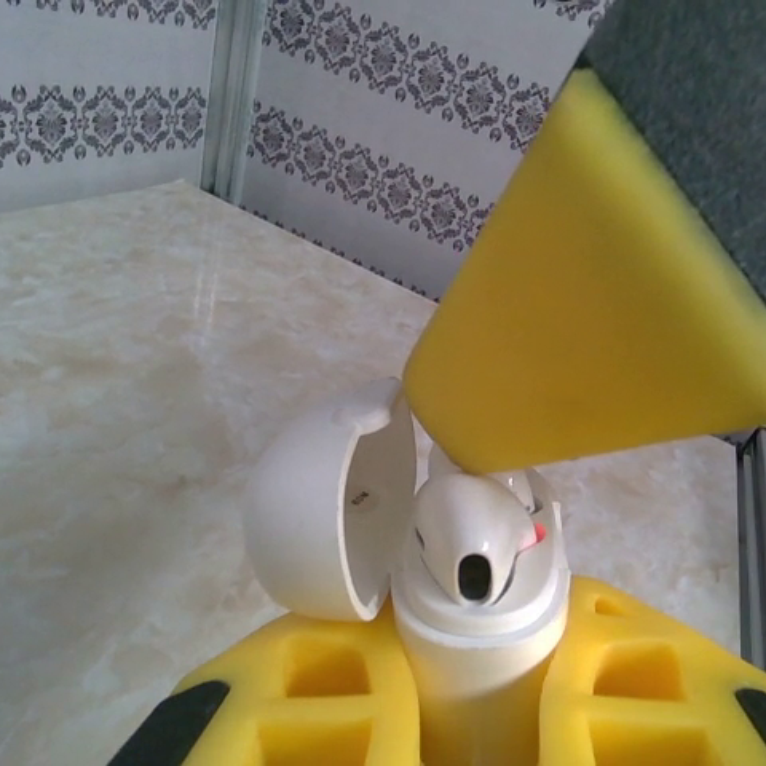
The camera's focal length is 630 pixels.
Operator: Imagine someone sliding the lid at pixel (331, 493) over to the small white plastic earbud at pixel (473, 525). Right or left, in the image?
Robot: right
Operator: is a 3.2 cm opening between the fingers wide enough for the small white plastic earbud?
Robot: yes
